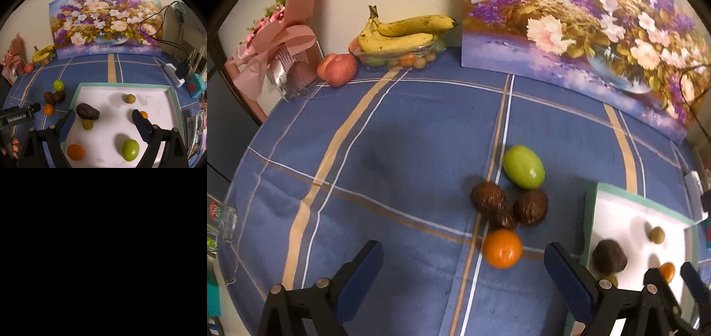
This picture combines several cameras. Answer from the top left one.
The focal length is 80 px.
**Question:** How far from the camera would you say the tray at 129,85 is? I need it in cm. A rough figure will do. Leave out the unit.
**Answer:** 21

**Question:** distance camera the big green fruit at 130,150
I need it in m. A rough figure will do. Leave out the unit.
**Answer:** 0.10

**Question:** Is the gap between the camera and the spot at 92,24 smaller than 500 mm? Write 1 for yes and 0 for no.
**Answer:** 1

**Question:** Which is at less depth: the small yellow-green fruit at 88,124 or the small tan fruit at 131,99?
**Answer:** small yellow-green fruit

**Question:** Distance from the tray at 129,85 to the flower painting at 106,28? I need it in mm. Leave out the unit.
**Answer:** 274

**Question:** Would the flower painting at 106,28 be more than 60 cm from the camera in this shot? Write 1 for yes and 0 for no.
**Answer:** 0

